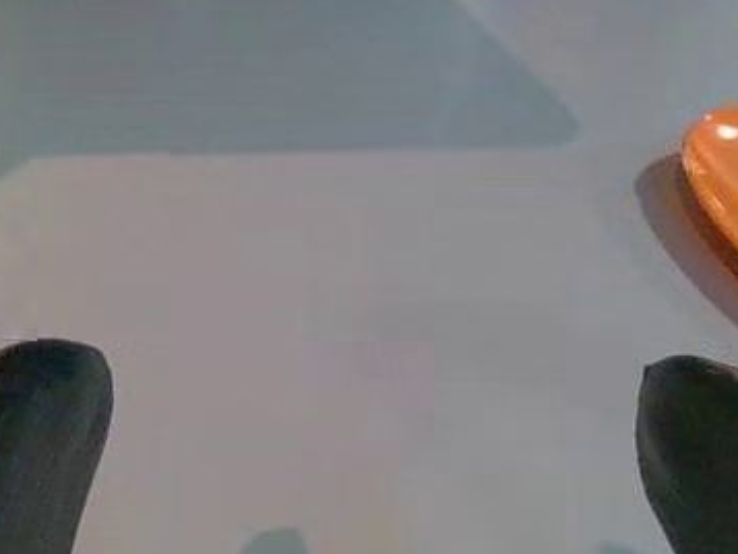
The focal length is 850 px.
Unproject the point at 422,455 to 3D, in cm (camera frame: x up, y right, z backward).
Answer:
(-4.7, 1.4, -22.1)

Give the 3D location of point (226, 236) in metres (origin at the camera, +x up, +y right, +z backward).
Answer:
(0.014, -0.051, -0.304)

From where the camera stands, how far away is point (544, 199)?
34.5cm

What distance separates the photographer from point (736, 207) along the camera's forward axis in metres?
0.325

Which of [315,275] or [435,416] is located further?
[315,275]

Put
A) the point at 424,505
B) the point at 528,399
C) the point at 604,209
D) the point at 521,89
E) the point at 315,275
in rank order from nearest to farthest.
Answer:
the point at 424,505 → the point at 528,399 → the point at 315,275 → the point at 604,209 → the point at 521,89

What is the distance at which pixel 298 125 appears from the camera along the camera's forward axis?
0.388 meters

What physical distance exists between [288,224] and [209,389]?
0.096 m

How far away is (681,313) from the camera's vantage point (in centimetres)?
28.6

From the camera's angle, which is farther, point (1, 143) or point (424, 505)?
point (1, 143)

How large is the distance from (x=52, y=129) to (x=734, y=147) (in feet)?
0.966

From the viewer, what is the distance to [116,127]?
372 millimetres

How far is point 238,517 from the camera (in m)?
0.198

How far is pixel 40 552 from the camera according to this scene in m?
0.076

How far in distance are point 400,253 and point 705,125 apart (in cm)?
15.9

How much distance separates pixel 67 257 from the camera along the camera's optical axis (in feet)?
0.934

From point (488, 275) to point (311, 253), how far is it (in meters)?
0.062

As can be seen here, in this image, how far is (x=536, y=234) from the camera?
322 mm

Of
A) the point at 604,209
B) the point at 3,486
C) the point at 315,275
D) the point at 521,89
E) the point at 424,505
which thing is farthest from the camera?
the point at 521,89

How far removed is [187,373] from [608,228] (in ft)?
0.572

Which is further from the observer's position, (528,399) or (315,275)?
(315,275)

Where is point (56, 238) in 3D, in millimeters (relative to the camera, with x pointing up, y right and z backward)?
(13, -110, -294)

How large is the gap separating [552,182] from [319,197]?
0.098 meters
